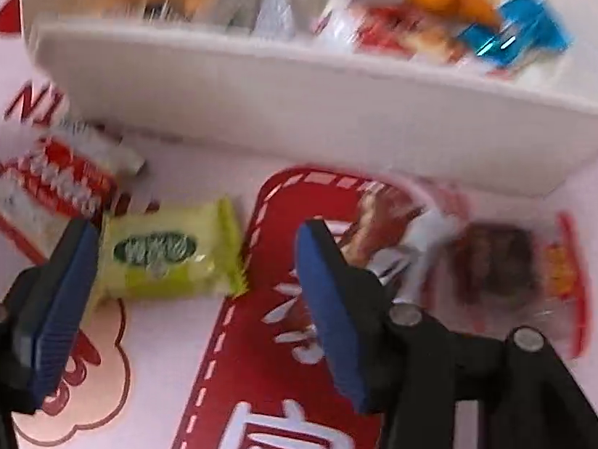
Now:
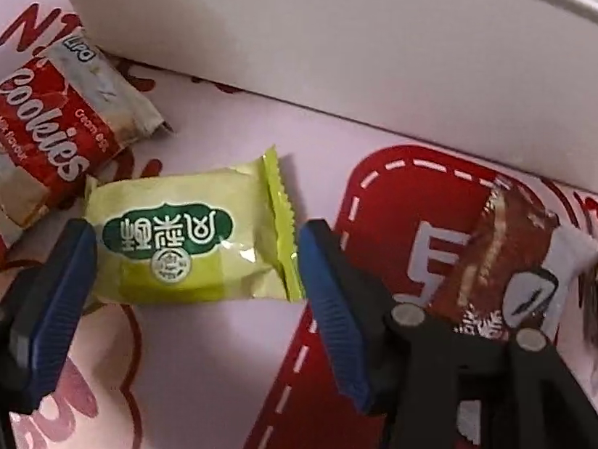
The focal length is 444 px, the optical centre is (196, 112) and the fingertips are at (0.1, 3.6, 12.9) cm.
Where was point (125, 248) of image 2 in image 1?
[127, 263]
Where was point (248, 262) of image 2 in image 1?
[210, 269]
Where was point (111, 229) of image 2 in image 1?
[118, 250]
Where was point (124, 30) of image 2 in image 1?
[100, 106]
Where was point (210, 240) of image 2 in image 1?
[183, 255]
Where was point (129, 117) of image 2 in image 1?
[119, 165]
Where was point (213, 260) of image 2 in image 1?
[185, 267]
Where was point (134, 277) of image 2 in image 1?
[132, 280]
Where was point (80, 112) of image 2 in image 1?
[86, 169]
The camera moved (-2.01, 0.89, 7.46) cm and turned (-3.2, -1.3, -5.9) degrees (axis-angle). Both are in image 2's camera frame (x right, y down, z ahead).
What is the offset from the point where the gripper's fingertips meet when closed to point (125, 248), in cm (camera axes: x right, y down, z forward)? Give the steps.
Match in image 1: (127, 263)
Lens distortion: too large to triangulate
Depth by eye: about 12.5 cm
Right of the camera: about -2.1 cm
Down from the camera: about 4.0 cm
From the fingertips = (right, down, depth) - fingertips = (-2.1, 4.0, 12.5) - (0.1, 3.6, 12.9) = (-2.2, 0.4, -0.4) cm
If I closed now, would that point be between the fingertips? maybe
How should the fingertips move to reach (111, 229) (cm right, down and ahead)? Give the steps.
Match in image 1: (118, 250)
Lens distortion: too large to triangulate
Depth by eye: about 12.7 cm
Right of the camera: about -2.5 cm
Down from the camera: about 3.5 cm
From the fingertips = (right, down, depth) - fingertips = (-2.5, 3.5, 12.7) - (0.1, 3.6, 12.9) = (-2.6, -0.1, -0.2) cm
If I closed now, would that point be between the fingertips? maybe
